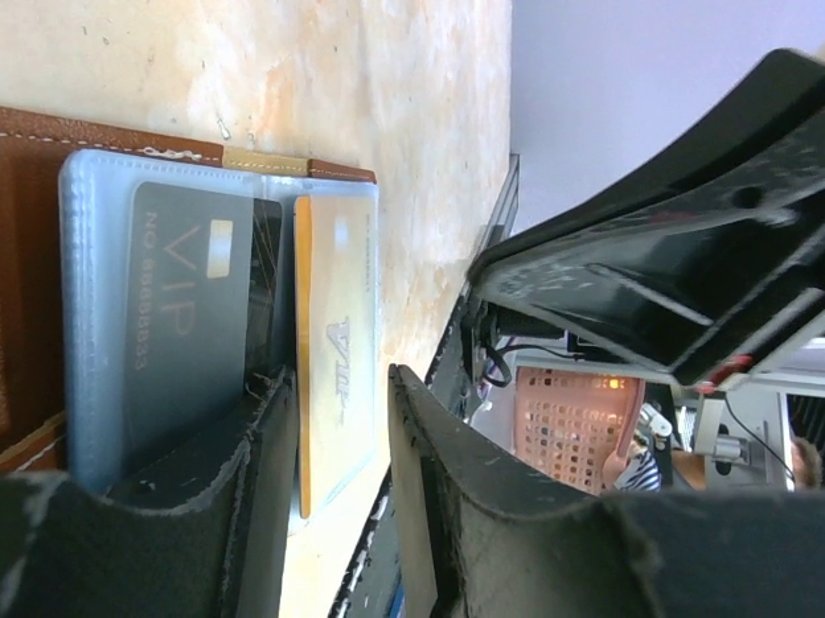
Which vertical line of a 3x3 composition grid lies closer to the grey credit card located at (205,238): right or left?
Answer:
left
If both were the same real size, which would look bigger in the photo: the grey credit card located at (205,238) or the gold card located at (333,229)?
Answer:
the grey credit card
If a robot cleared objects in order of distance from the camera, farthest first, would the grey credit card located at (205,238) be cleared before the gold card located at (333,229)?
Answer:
no
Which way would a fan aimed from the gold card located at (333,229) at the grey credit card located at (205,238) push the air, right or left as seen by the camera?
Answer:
left
